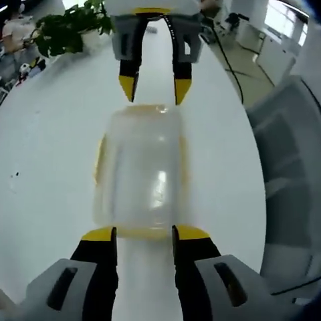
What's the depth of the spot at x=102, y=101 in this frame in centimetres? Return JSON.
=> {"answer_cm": 30.4}
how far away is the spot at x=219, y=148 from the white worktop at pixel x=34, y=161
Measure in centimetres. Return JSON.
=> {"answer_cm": 41.8}
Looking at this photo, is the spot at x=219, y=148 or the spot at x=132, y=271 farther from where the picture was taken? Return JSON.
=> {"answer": "spot at x=219, y=148"}
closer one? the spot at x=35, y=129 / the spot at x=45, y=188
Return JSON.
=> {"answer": "spot at x=45, y=188"}
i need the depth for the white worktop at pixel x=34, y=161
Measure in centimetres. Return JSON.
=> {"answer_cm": 24.7}
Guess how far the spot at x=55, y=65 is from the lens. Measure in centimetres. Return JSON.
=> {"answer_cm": 43.7}
